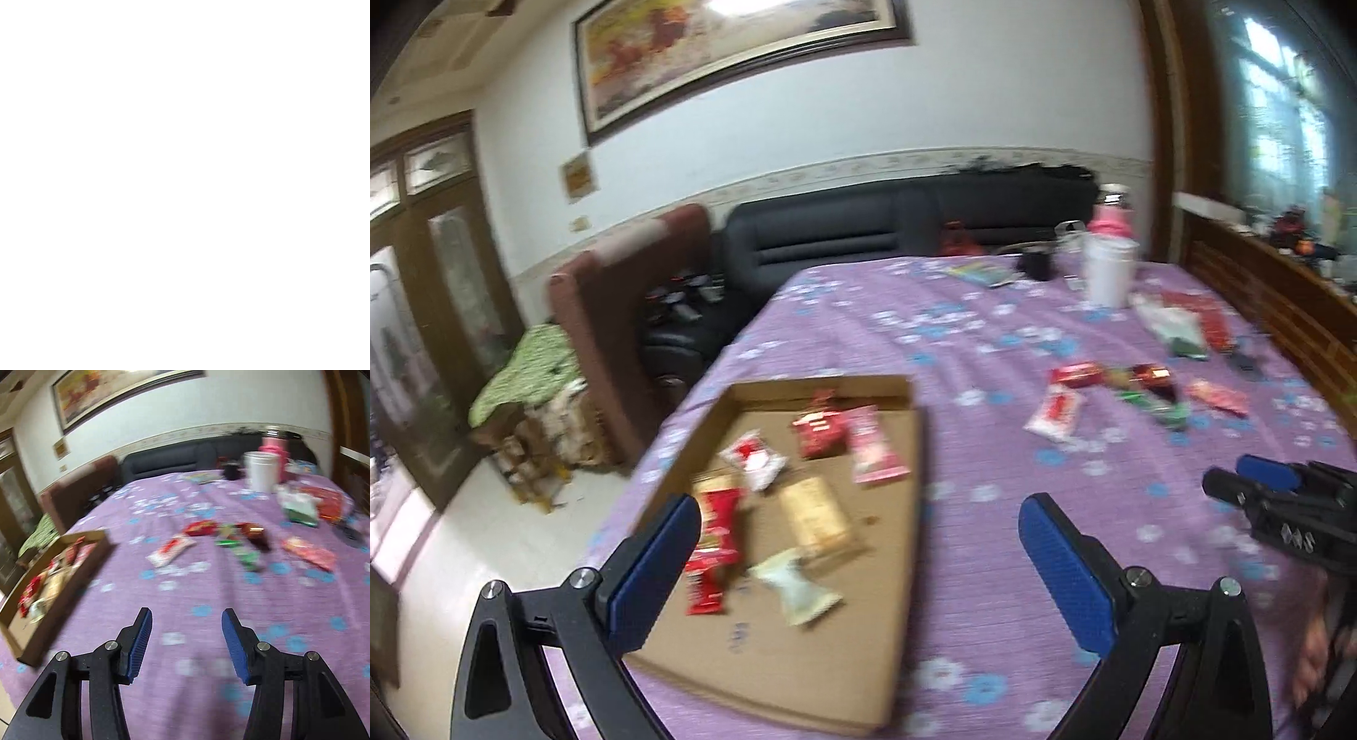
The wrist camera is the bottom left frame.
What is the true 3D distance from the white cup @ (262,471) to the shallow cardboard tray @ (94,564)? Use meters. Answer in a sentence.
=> Going straight from the white cup @ (262,471) to the shallow cardboard tray @ (94,564) covers 0.437m.
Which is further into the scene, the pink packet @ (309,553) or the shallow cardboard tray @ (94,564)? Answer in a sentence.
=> Of the pink packet @ (309,553) and the shallow cardboard tray @ (94,564), the more distant from the viewpoint is the shallow cardboard tray.
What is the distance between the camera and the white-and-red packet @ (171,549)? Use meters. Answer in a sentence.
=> The white-and-red packet @ (171,549) lies at roughly 0.288m from the camera.
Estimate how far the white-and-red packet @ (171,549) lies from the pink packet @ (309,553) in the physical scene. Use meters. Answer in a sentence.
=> The real-world distance between the pink packet @ (309,553) and the white-and-red packet @ (171,549) is approximately 0.219m.
